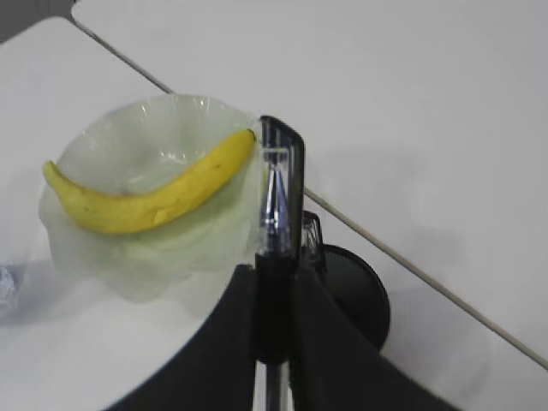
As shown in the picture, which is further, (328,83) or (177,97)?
(328,83)

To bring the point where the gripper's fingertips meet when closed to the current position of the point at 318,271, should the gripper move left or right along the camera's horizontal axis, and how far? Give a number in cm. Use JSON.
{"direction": "right", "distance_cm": 3.1}

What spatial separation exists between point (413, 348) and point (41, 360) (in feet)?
1.041

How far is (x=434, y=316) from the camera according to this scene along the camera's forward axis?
0.359m

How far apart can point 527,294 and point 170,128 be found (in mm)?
378

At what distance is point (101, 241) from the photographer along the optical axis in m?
0.406

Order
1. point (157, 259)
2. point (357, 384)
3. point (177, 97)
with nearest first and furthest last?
point (357, 384)
point (157, 259)
point (177, 97)

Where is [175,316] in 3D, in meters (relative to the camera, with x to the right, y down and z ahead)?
(-0.090, 0.114, 0.378)

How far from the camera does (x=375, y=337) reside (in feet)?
0.848

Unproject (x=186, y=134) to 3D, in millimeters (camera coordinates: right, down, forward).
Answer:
(-99, -60, 464)

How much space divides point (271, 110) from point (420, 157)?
0.594 ft

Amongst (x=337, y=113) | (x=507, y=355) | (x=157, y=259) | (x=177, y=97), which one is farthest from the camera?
(x=337, y=113)

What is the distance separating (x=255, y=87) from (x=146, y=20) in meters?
0.225

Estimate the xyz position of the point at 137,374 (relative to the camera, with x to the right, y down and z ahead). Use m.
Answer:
(-0.116, 0.155, 0.354)

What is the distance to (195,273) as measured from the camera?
0.400 meters

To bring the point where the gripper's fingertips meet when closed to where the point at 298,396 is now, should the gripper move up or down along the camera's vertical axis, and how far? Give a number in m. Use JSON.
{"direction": "down", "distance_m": 0.019}

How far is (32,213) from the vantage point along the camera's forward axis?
1.491 ft

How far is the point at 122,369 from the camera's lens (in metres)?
0.357

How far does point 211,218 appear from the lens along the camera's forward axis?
431 mm

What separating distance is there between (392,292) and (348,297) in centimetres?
10.0

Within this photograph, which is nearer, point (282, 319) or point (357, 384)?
point (357, 384)

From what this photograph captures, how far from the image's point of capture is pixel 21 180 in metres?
0.482

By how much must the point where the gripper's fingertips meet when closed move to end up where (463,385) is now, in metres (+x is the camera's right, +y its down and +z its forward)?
(0.146, 0.126, 0.206)

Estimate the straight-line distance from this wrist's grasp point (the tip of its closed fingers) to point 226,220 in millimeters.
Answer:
310

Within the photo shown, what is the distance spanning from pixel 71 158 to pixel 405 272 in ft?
1.112

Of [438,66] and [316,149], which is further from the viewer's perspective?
[438,66]

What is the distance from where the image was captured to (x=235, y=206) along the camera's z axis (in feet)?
1.416
